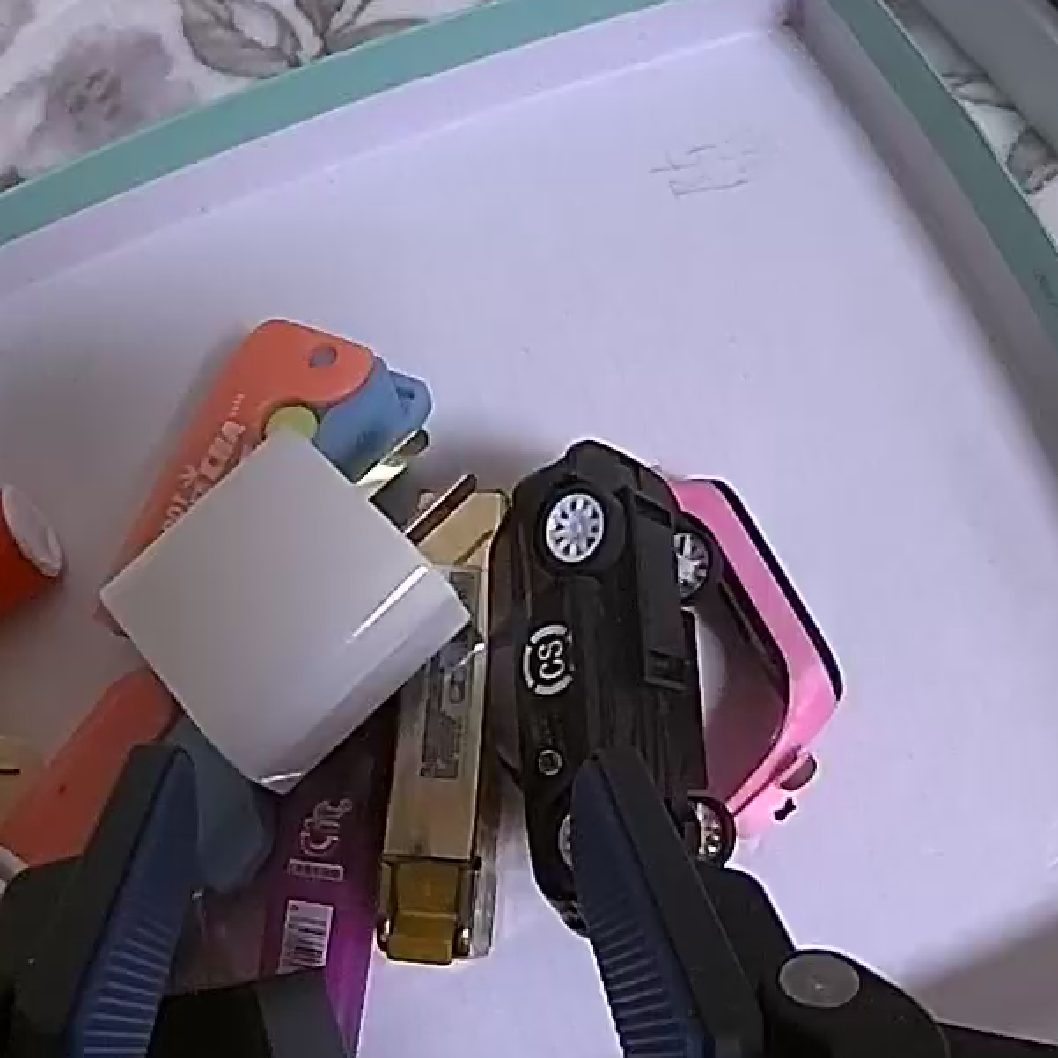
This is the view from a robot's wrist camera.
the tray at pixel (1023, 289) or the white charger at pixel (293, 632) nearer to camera white charger
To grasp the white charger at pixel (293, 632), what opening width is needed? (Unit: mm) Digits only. 41
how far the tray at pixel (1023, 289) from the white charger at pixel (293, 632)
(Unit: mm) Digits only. 152
